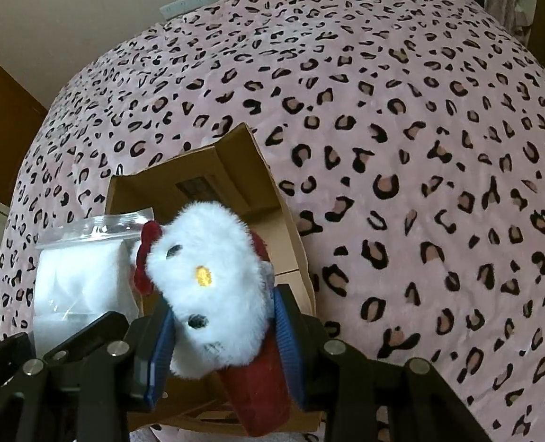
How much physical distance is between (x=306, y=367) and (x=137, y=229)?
0.120 meters

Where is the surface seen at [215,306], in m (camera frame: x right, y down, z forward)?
(-0.019, 0.030, 0.097)

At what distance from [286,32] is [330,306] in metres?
0.564

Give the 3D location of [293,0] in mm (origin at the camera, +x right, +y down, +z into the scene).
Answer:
(81, -578, 608)

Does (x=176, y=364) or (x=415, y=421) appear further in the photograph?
(x=176, y=364)

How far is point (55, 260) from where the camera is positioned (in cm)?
13.2

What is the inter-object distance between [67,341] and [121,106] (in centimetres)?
59.8

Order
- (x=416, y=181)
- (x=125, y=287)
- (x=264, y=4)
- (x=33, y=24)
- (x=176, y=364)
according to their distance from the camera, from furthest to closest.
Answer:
1. (x=33, y=24)
2. (x=264, y=4)
3. (x=416, y=181)
4. (x=125, y=287)
5. (x=176, y=364)

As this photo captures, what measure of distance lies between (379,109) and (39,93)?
216.9cm

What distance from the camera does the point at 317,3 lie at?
0.586m

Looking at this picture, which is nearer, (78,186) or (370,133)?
(370,133)

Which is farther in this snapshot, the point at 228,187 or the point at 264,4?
the point at 264,4

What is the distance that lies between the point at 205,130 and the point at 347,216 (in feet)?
0.855

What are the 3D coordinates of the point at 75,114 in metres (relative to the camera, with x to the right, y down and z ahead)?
(-0.527, -0.298, 0.623)

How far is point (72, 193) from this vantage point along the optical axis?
48.3cm

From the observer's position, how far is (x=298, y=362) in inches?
3.01

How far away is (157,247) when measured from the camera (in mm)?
110

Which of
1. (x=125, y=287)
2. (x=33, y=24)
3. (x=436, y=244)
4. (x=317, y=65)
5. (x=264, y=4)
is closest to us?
(x=125, y=287)

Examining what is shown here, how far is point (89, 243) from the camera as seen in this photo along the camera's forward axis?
141 mm

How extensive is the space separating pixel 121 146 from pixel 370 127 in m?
0.442

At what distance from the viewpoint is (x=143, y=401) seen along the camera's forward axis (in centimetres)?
6.0

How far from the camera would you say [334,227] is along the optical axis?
1.148 feet

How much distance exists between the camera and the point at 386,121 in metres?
0.390
